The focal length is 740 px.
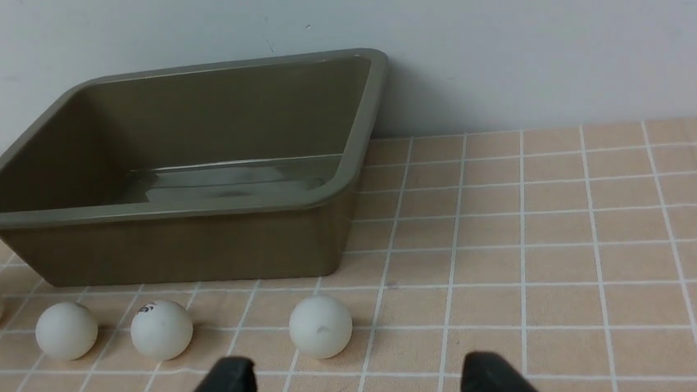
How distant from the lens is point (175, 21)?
66.7 cm

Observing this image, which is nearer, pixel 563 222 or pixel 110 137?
pixel 563 222

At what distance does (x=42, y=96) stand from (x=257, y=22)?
259mm

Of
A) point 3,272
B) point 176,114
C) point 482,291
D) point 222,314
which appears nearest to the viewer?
point 482,291

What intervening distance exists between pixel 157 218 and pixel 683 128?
0.415 metres

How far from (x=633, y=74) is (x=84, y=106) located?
0.476 metres

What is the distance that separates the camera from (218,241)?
0.517m

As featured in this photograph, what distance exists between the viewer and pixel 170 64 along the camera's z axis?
698 mm

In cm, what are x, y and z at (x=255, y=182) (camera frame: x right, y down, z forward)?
(-8.4, -1.3, 66.6)

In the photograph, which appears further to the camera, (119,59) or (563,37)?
(119,59)

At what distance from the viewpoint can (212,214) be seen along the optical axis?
48.0cm

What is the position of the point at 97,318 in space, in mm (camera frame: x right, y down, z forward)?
(-189, 92, 553)

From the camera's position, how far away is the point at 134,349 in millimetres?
518

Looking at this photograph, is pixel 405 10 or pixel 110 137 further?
pixel 110 137

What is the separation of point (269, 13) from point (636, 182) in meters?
0.329

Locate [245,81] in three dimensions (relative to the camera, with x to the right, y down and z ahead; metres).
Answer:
(-0.091, -0.101, 0.653)

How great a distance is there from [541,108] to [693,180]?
0.142m

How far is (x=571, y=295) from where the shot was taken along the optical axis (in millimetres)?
477

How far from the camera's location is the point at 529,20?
1.954 ft

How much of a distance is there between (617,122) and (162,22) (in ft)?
1.330

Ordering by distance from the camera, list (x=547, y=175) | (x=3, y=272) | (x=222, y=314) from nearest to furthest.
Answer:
(x=222, y=314)
(x=547, y=175)
(x=3, y=272)

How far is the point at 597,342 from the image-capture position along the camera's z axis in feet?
1.450

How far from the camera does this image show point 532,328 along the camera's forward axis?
461 mm
